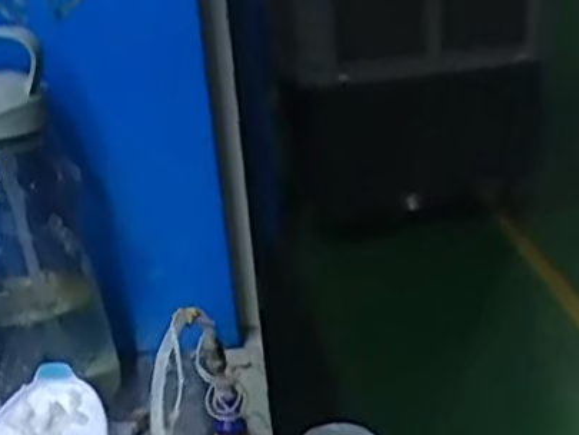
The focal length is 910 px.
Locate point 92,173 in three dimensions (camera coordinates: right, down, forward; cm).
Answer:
(-16.9, -3.7, 79.2)

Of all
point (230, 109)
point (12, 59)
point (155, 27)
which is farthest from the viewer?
point (230, 109)

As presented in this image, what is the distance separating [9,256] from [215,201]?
179 millimetres

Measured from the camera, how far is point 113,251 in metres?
0.82

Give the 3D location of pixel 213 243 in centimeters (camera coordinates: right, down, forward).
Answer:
(-6.6, 2.3, 79.7)

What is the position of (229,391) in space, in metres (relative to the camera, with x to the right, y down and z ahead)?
(-0.045, 0.129, 0.676)

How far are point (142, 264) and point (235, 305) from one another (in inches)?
3.70

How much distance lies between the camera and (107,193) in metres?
0.80

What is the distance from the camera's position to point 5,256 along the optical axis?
2.276 feet

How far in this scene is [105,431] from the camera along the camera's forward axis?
2.175 feet

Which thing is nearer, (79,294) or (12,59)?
(12,59)

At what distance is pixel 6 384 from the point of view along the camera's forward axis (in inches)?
27.96

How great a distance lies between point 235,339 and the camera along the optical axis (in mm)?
856

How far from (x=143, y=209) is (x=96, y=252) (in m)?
0.06

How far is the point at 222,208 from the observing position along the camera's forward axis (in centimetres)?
79.2

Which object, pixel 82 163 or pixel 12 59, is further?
pixel 82 163

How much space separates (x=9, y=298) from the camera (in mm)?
693

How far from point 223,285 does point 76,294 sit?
13.0 cm

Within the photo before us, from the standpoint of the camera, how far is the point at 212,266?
81.4 centimetres

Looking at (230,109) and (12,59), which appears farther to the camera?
(230,109)

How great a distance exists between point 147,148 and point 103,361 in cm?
18.5

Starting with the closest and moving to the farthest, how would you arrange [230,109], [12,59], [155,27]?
1. [12,59]
2. [155,27]
3. [230,109]

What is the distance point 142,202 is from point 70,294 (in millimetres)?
99
